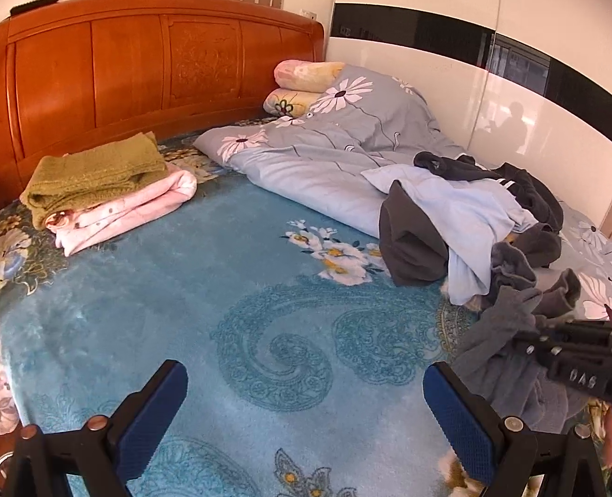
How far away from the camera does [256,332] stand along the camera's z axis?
0.306 metres

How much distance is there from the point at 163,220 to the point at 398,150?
776mm

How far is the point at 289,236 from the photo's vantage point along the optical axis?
1.577 feet

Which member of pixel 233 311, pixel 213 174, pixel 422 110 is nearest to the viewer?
pixel 233 311

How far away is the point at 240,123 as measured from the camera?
1.105 m

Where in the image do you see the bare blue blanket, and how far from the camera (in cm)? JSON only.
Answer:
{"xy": [167, 304], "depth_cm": 32.1}

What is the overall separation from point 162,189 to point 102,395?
1.254 feet

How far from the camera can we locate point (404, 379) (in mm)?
270

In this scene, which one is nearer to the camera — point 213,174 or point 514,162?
point 213,174

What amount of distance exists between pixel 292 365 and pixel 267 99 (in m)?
1.287

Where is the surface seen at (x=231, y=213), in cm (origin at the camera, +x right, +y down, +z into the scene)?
(-13.9, -6.7, 52.1)

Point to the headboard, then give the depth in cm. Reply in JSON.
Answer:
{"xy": [149, 67], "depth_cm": 71.7}

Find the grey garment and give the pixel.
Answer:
(503, 345)

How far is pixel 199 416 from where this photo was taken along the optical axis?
0.213 metres

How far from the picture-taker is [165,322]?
298mm

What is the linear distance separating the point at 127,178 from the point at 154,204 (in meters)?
0.079

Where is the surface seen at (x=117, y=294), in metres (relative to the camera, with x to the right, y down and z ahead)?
(-0.250, 0.055, 0.317)

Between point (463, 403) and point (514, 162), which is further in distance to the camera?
point (514, 162)

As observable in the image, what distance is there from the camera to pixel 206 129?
1033mm

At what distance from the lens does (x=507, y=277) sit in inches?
12.25
